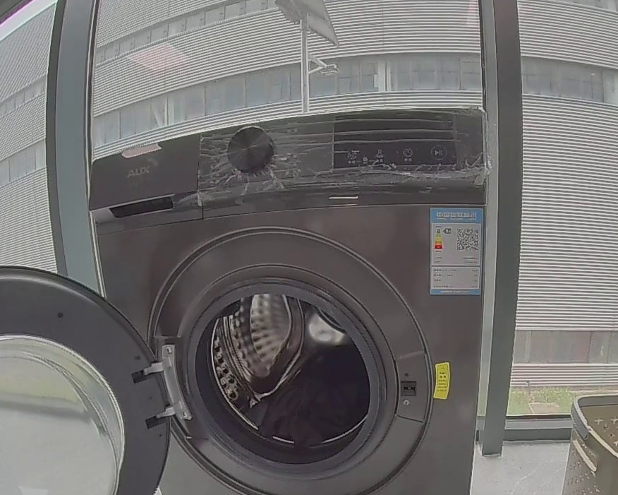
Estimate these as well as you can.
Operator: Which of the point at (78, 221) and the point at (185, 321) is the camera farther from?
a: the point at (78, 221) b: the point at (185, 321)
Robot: a
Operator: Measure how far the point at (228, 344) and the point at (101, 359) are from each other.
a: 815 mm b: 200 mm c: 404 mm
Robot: b
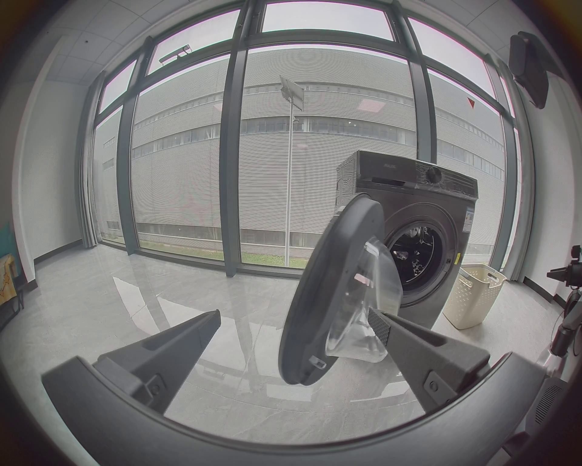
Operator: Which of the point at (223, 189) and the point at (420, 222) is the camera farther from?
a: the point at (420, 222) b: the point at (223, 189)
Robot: b
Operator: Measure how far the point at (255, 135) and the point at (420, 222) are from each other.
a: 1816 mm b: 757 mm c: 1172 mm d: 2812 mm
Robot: c
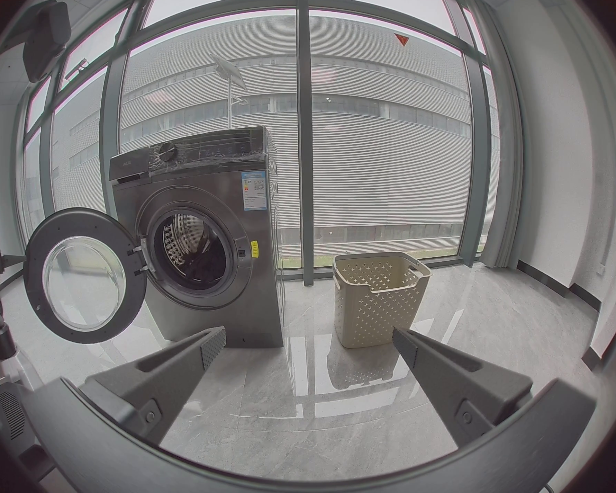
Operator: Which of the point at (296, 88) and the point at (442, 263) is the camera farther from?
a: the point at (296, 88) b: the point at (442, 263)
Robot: b
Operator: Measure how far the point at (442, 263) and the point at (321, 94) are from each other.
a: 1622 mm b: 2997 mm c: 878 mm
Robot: a
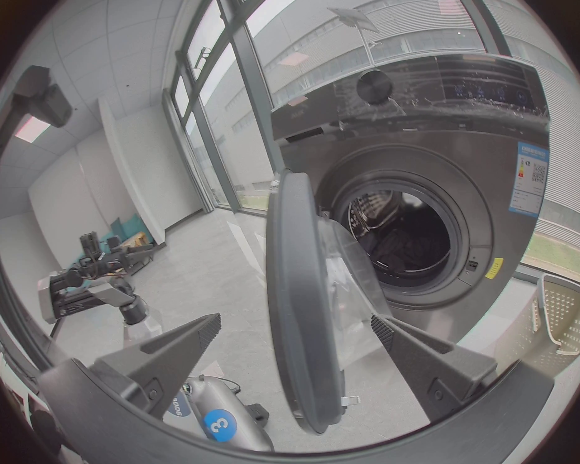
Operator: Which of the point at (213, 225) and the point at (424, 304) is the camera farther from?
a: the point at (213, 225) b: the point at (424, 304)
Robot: a
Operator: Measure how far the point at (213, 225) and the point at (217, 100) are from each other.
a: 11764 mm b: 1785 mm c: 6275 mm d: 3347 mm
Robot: b
